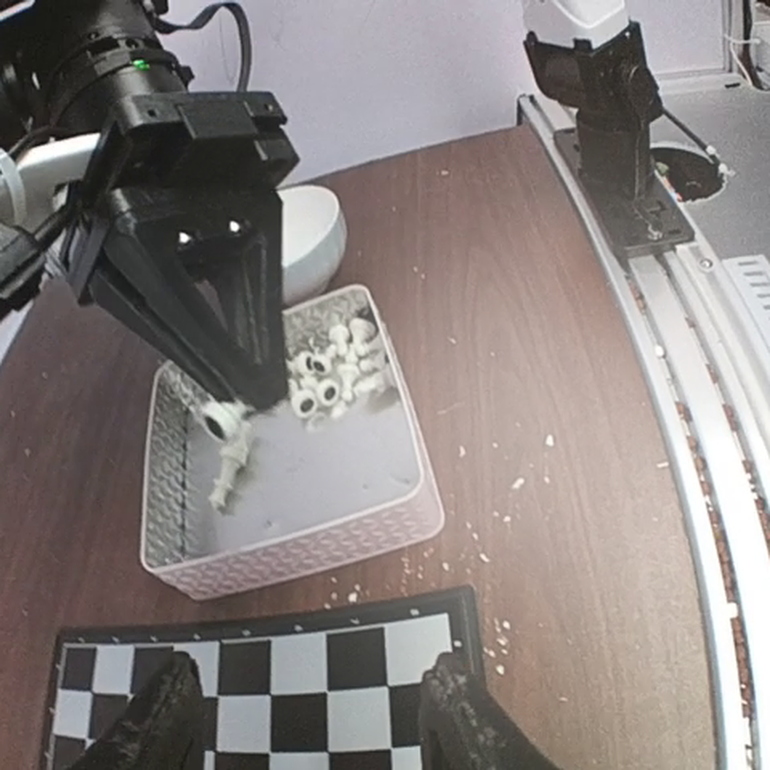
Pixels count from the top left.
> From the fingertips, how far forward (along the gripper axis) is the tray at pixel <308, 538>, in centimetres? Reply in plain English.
Along the tool axis, the tray at pixel <308, 538> sits beyond the tool tip by 15.1 centimetres.
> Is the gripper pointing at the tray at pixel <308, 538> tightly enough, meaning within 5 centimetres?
no
